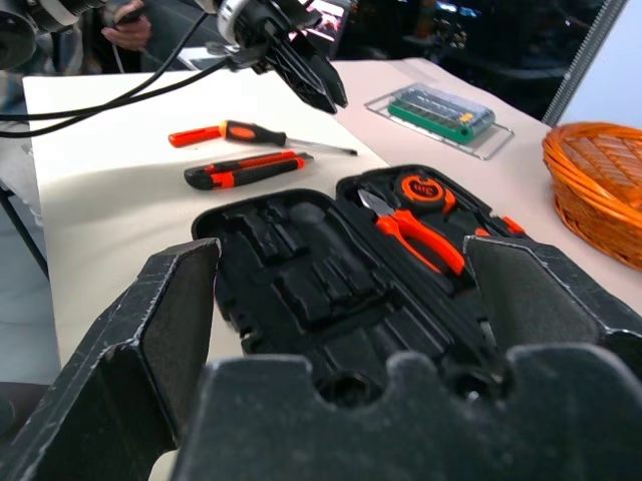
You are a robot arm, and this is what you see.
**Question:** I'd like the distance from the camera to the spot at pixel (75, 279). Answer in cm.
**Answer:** 30.0 centimeters

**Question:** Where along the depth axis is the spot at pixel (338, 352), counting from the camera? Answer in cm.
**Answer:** 26.8 centimeters

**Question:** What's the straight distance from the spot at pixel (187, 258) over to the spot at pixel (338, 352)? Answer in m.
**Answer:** 0.207 meters

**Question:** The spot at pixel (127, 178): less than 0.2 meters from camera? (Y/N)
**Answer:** N

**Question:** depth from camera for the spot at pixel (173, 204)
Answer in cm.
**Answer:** 38.2 centimeters

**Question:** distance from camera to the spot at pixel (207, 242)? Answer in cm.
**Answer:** 9.5 centimeters

